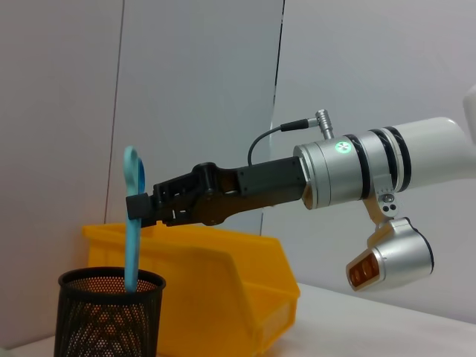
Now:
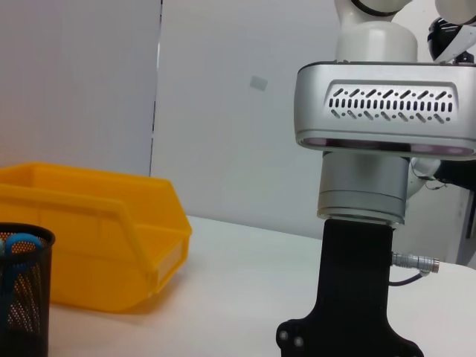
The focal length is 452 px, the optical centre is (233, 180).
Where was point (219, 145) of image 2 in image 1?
[332, 210]
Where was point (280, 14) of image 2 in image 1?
[396, 78]
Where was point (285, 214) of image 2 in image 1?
[407, 287]
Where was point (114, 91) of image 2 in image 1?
[230, 156]
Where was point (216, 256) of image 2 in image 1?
[328, 325]
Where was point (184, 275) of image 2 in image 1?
[292, 342]
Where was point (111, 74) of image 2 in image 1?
[228, 140]
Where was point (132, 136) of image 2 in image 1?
hidden
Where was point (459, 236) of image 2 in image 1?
out of view
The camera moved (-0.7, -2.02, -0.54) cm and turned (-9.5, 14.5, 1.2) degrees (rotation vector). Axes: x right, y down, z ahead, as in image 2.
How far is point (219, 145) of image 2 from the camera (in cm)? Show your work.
In image 1: (332, 210)
Lens distortion: small
Without the rotation = (332, 210) rotated by (9.5, -14.5, -1.2) degrees = (216, 134)
Parallax in y = 134 − 145 = -11 px
Pixels from centre = 134 − 180 = -46 px
Depth = (focal length × move down − pixels from centre × move ahead) / parallax = (452 × (-2.02) − (-46) × (-0.54)) / (-11) = (-913.04 − 24.84) / (-11) = -937.88 / (-11) = 85.3 cm
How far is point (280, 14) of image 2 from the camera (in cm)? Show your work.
In image 1: (396, 78)
Lens distortion: small
Without the rotation = (396, 78) rotated by (9.5, -14.5, -1.2) degrees = (277, 1)
Parallax in y = 1 − 14 = -13 px
Pixels from centre = 1 − 180 = -179 px
Depth = (focal length × move down − pixels from centre × move ahead) / parallax = (452 × (-2.02) − (-179) × (-0.54)) / (-13) = (-913.04 − 96.66) / (-13) = -1009.7 / (-13) = 77.7 cm
